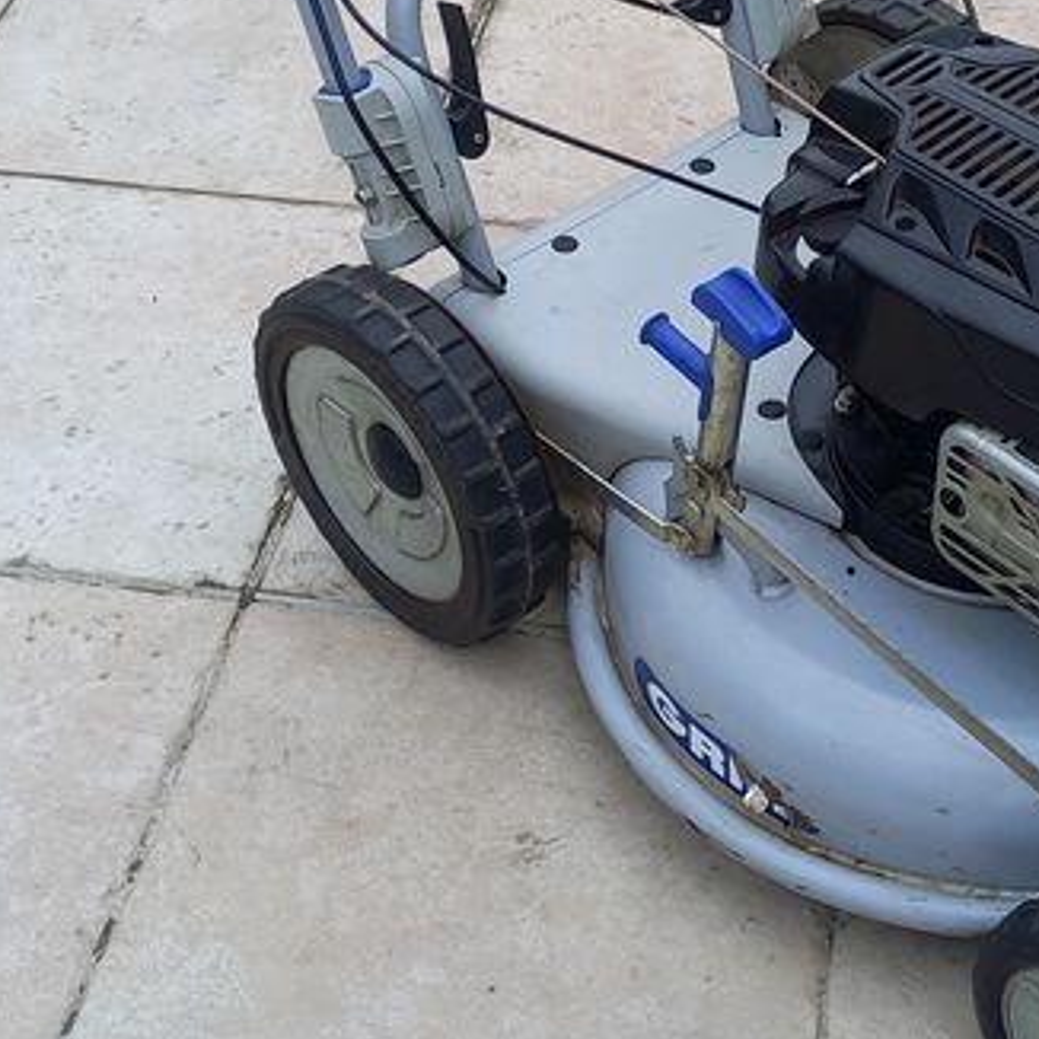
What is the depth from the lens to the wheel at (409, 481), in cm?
159.0
